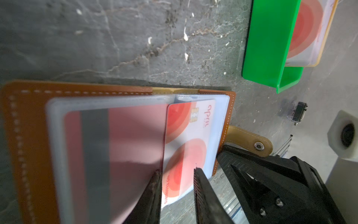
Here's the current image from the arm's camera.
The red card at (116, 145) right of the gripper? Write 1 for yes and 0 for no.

0

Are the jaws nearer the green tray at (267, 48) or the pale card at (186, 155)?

That's the pale card.

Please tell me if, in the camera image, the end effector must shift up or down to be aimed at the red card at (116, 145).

Up from the camera's view.

